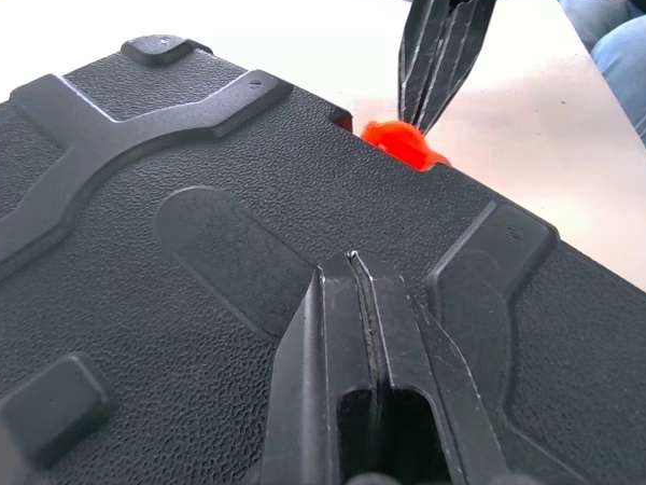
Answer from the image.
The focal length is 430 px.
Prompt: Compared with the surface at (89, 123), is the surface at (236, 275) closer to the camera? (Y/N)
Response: Y

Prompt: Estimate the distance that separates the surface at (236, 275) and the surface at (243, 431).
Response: About 3.8 centimetres, straight-line.

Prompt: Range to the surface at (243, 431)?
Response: That's 8.2 centimetres.

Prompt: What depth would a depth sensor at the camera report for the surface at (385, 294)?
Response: It's roughly 7.5 centimetres from the lens.

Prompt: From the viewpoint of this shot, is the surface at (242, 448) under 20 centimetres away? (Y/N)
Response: Y

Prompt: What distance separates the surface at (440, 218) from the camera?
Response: Its depth is about 11.9 centimetres.

